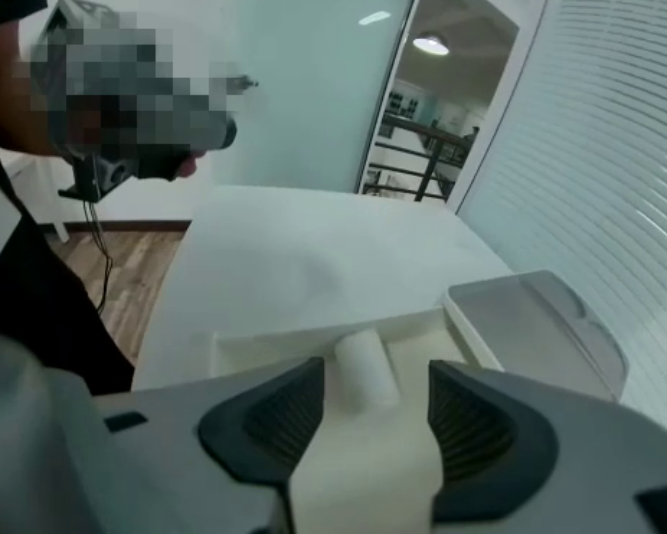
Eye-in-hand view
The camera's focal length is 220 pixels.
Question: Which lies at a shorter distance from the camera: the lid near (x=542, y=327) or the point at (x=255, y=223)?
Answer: lid near (x=542, y=327)

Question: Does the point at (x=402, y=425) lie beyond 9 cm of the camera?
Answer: yes

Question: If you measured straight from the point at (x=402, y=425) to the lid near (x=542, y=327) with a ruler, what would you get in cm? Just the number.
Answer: 16.4

